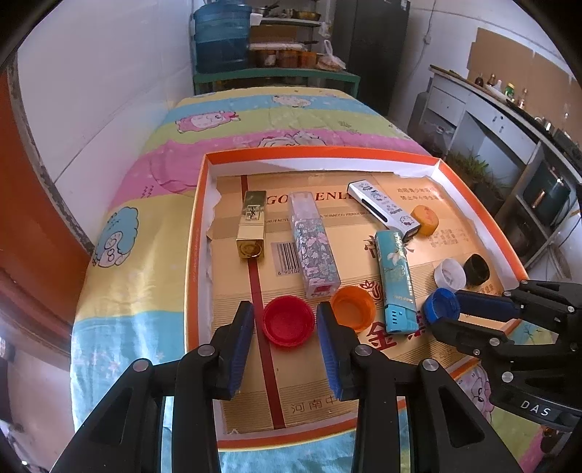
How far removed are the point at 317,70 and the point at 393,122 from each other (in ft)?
5.10

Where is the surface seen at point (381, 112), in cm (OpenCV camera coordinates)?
(100.5, -144.6, 190.4)

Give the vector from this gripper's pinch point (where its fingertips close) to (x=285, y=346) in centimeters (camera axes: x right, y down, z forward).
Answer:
(0.0, 2.0, -1.1)

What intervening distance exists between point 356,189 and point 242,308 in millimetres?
155

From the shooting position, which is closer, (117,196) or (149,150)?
(117,196)

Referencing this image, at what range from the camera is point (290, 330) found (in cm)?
12.7

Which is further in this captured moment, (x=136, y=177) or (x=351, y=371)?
(x=136, y=177)

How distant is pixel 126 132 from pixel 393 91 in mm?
2492

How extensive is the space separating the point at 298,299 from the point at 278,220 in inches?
2.92

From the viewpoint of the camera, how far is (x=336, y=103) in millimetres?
449

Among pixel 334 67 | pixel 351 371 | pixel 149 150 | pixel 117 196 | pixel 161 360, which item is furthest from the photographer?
pixel 334 67

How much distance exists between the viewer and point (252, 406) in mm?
102

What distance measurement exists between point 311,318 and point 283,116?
35.9cm

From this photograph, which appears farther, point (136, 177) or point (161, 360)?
point (136, 177)

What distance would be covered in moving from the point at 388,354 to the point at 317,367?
4.7 cm

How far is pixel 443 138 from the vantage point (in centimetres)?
111.5

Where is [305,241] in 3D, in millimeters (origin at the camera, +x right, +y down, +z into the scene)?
(12, -5, 144)

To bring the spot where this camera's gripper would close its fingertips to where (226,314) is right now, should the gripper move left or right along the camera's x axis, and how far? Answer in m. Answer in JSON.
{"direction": "left", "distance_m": 0.037}

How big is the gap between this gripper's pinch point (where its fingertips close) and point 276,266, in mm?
35

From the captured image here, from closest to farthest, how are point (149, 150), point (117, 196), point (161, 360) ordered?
point (161, 360), point (117, 196), point (149, 150)

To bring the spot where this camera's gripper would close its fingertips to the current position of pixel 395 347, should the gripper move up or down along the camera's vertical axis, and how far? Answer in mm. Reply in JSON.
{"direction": "down", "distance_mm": 30}

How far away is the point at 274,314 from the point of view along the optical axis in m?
0.13

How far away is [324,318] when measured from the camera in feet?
0.34

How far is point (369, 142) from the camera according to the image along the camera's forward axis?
1.023ft

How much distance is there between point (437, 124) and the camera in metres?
1.09

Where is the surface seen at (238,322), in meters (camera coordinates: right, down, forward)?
(-0.022, 0.034, 0.098)

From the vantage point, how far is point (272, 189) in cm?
20.9
